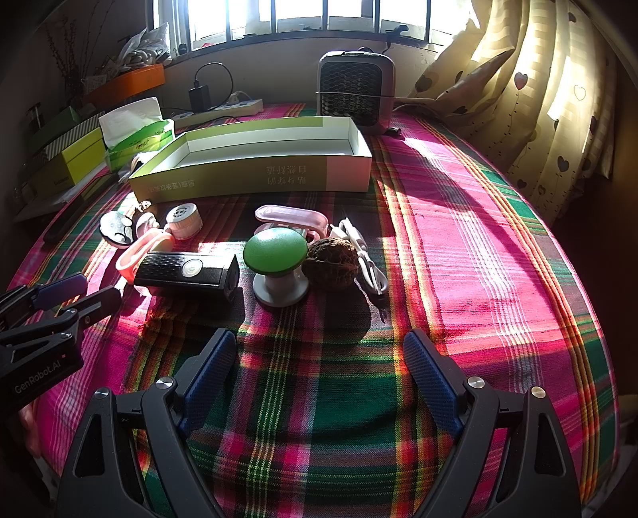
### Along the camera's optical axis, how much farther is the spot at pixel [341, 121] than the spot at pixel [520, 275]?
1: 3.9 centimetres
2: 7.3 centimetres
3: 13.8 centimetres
3

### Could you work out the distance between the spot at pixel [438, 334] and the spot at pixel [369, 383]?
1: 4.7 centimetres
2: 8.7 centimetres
1

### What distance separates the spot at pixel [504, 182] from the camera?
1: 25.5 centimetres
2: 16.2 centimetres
1

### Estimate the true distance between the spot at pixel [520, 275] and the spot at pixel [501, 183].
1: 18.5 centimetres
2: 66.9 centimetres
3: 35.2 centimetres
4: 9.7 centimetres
1

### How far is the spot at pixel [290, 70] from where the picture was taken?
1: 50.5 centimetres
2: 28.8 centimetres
1

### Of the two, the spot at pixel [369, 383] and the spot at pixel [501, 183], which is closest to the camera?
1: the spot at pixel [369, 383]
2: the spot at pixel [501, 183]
1

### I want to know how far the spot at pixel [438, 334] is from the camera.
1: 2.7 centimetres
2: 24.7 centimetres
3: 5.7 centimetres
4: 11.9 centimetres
4

